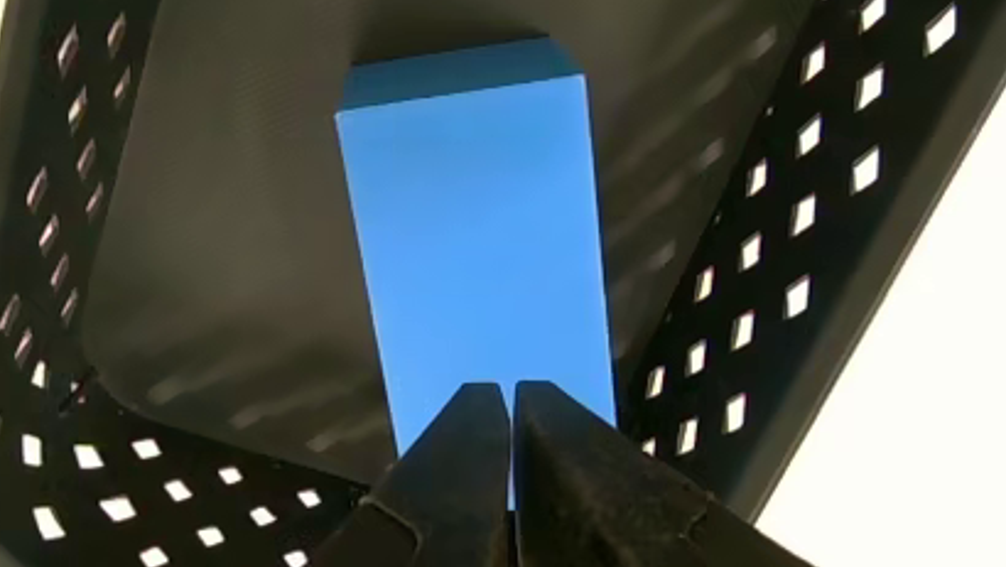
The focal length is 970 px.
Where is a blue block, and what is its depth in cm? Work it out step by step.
Position in the image: (467, 146)
Edges: (365, 261), (598, 226)
Span in the image = √((598 - 365)² + (261 - 226)²) = 236 px
Physical span ≈ 3.8 cm
Depth = focal length · physical span / span in the image = 970 · 3.8 / 236 = 15.6 cm
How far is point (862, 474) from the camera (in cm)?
22.4
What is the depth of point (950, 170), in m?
0.144
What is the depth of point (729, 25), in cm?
18.8
